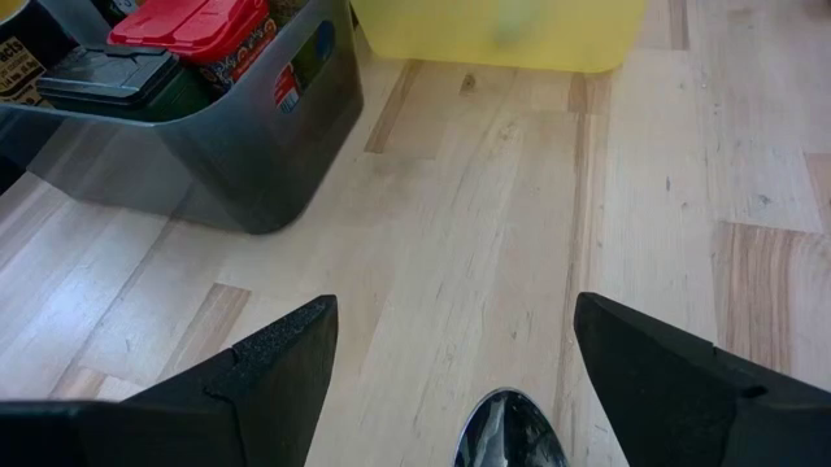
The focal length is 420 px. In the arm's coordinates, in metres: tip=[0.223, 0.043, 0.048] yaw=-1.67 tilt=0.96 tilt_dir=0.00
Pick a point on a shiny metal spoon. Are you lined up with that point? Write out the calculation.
Shiny metal spoon: pixel (509, 439)
Spot straight below the gripper: (470, 381)
Gap right in the picture ~ 0.012 m
Gap up in the picture ~ -0.025 m
Picture right, in the arm's axes = (cos(yaw), sin(yaw)) = (cos(-1.67), sin(-1.67)) = (-0.099, -0.995)
Picture up, in the arm's axes = (-sin(yaw), cos(yaw)) = (0.995, -0.099)
Move = gap right * picture right + gap up * picture up = 0.012 * (-0.099, -0.995) + (-0.025) * (0.995, -0.099) = (-0.026, -0.009) m
Target = tip + move = (0.223, 0.043) + (-0.026, -0.009) = (0.197, 0.034) m
Distance to move = sqrt((-0.026)**2 + (-0.009)**2) = 0.028 m
Lined up (within 0.02 m)? 0.028 >= 0.02, so no
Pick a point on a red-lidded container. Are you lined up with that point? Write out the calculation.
Red-lidded container: pixel (217, 33)
Spot straight below the gripper: (470, 381)
Gap right in the picture ~ -0.090 m
Gap up in the picture ~ 0.120 m
Picture right, in the arm's axes = (cos(yaw), sin(yaw)) = (cos(-1.67), sin(-1.67)) = (-0.099, -0.995)
Picture up, in the arm's axes = (-sin(yaw), cos(yaw)) = (0.995, -0.099)
Move = gap right * picture right + gap up * picture up = -0.090 * (-0.099, -0.995) + 0.120 * (0.995, -0.099) = (0.128, 0.078) m
Target = tip + move = (0.223, 0.043) + (0.128, 0.078) = (0.351, 0.121) m
Distance to move = sqrt(0.128**2 + 0.078**2) = 0.150 m
Lined up (within 0.02 m)? 0.150 >= 0.02, so no
